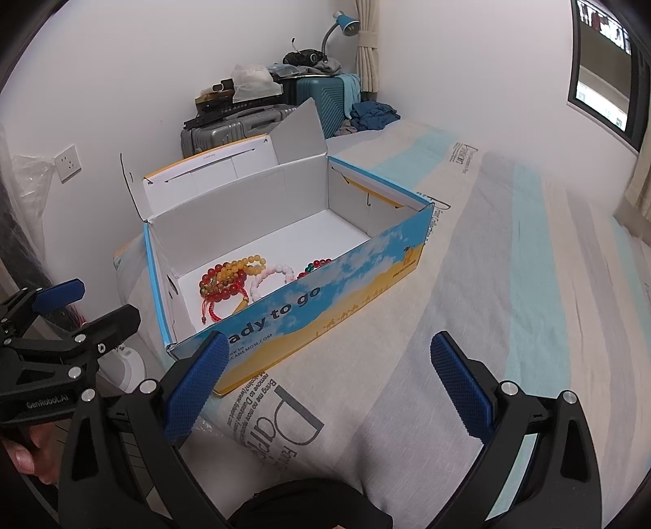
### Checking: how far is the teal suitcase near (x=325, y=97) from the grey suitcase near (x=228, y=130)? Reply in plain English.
That's roughly 47.8 centimetres.

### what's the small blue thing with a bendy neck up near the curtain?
a desk lamp

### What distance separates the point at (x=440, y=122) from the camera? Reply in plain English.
It's about 102.5 centimetres away.

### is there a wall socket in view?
yes, on the left wall

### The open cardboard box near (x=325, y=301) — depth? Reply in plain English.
Approximately 26.3 centimetres.

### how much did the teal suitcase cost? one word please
unknown

